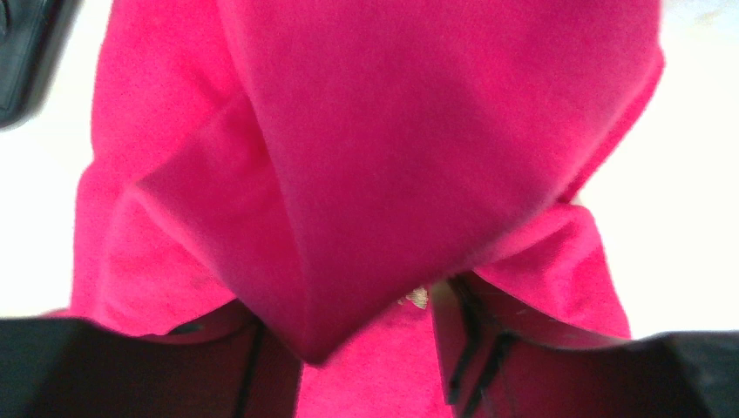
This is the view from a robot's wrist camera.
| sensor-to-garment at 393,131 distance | 11 cm |
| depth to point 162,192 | 12 cm |
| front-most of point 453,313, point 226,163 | point 453,313 |
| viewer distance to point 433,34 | 11 cm |
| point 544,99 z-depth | 11 cm |
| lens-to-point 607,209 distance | 13 cm |
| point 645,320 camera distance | 15 cm |
